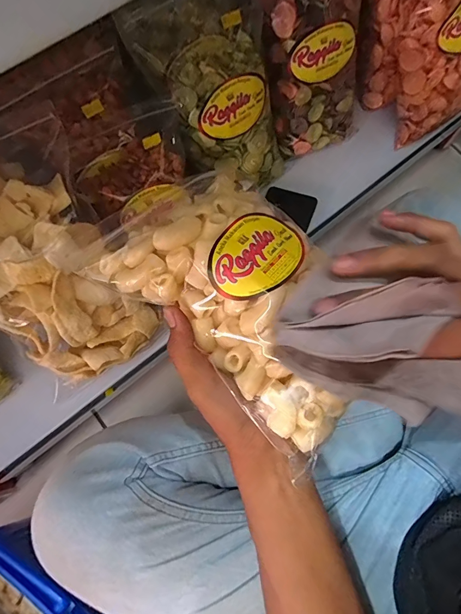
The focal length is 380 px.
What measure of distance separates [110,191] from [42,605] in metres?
0.412

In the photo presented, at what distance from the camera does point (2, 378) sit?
0.481m

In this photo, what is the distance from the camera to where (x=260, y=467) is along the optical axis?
0.995 ft

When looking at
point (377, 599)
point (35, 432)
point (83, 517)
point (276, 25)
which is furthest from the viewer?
point (35, 432)

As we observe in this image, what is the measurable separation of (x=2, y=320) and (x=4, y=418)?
0.167 m

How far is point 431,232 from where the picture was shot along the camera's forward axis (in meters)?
0.256

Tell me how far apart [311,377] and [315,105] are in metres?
0.440

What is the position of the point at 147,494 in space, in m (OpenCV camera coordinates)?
(-0.071, 0.159, 0.319)

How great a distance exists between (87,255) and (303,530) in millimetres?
326

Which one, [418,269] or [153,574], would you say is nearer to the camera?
[418,269]

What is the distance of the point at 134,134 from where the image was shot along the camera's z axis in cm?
43.5

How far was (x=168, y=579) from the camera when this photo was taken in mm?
309

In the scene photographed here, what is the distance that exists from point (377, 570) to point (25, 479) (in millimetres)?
480

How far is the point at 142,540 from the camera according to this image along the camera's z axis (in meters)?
0.305

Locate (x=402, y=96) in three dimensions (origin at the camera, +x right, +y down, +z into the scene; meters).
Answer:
(0.251, -0.308, 0.549)

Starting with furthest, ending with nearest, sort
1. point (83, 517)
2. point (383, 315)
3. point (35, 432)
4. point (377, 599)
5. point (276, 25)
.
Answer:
point (35, 432), point (276, 25), point (377, 599), point (83, 517), point (383, 315)

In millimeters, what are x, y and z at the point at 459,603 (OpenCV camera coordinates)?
(177, 230, 291)

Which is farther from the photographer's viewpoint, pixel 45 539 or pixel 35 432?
pixel 35 432

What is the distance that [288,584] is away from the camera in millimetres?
300

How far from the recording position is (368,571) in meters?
0.373

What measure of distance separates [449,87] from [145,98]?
43.6 cm

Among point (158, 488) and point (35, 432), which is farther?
point (35, 432)

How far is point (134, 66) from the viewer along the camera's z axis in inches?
15.85
